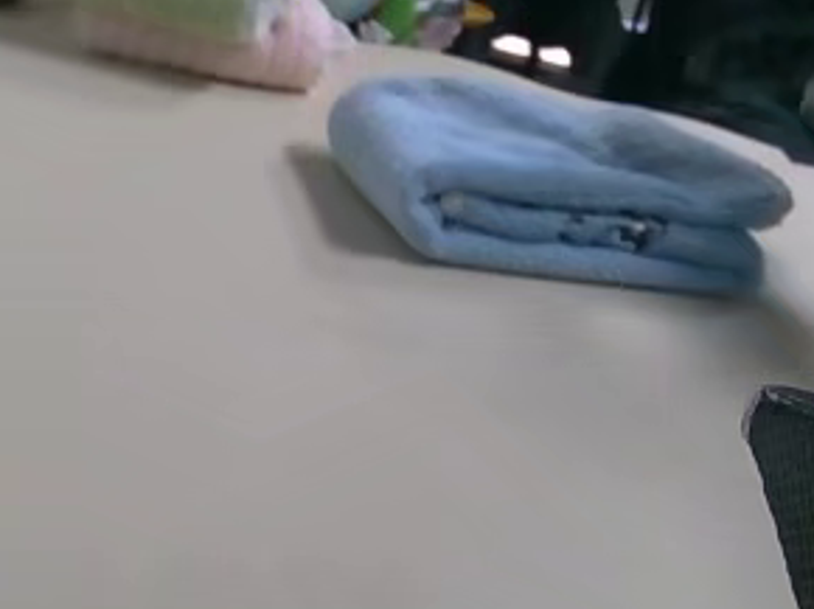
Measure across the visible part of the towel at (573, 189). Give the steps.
Physical size ≈ 17.7 cm
Endpoints: (332, 149), (775, 223)
Apparent size = √((775 - 332)² + (223 - 149)²) = 449 px
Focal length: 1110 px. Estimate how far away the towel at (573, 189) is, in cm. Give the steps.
Depth = focal length · physical size / apparent size = 1110 · 17.7 / 449 = 43.8 cm
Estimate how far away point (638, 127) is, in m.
0.473
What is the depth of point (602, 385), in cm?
33.5
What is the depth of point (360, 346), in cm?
32.8
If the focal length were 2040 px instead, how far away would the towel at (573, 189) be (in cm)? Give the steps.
Depth = focal length · physical size / apparent size = 2040 · 17.7 / 449 = 80.4 cm
